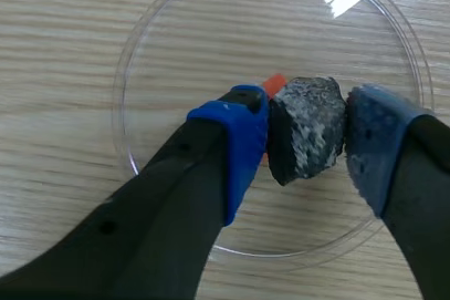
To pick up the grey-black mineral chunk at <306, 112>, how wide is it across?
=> 2.3 cm
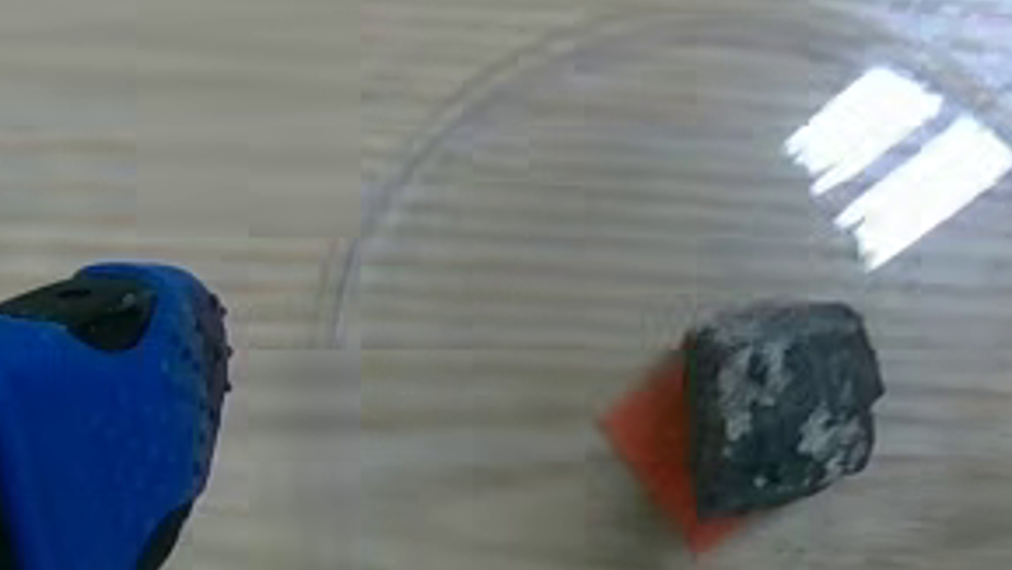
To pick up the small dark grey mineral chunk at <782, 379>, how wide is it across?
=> 2.0 cm
